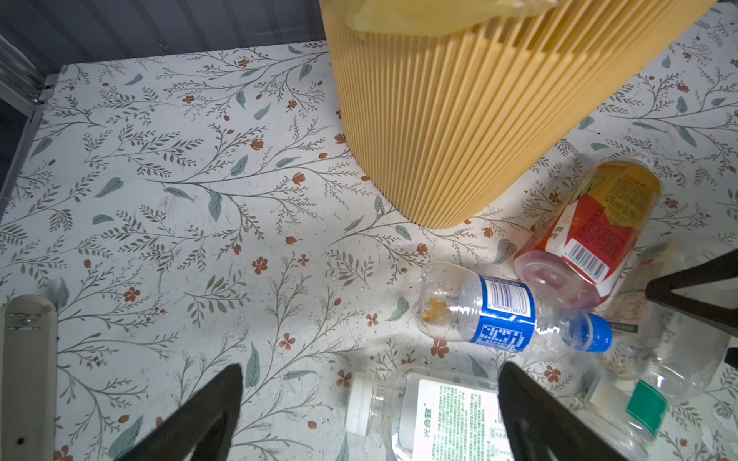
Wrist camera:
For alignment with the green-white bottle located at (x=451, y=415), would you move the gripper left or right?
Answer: right
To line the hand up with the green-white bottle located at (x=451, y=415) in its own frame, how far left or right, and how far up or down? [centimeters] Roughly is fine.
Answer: right 6, down 11
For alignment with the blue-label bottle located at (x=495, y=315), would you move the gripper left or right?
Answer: right
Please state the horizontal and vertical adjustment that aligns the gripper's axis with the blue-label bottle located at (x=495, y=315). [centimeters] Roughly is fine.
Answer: right 10, down 6
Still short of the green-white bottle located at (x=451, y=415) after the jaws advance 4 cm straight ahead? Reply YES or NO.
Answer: YES
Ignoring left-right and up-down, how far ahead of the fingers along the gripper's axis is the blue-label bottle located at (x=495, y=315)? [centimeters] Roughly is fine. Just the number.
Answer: 9
